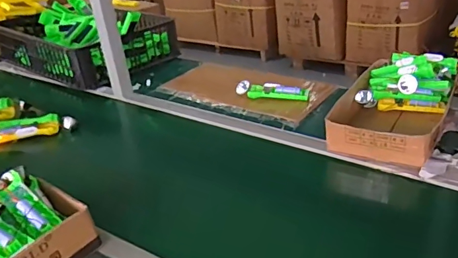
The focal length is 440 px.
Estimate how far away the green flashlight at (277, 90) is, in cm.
122.4
